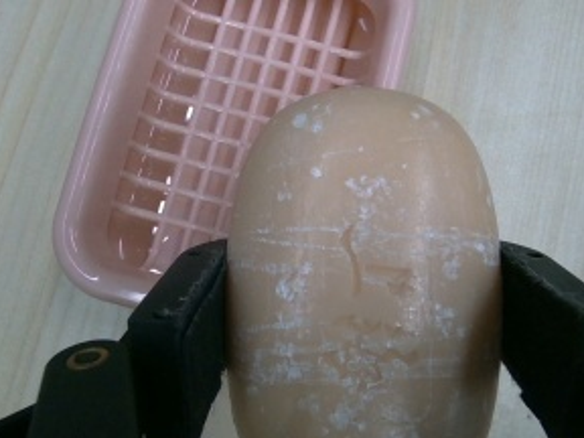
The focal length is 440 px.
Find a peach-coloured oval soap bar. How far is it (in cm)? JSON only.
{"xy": [363, 244], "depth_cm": 7.5}
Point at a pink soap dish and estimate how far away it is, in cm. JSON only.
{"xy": [211, 61], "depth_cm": 15.0}
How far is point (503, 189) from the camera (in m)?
0.16
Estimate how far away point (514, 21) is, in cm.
16.5
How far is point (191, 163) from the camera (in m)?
0.15
